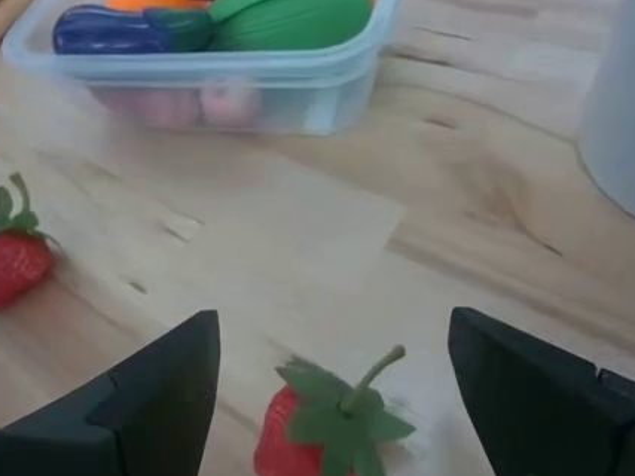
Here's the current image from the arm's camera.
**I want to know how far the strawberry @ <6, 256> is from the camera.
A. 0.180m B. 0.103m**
A

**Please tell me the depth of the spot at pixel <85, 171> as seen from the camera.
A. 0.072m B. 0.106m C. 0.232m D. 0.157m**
C

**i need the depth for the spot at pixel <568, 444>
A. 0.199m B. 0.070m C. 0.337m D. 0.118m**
B

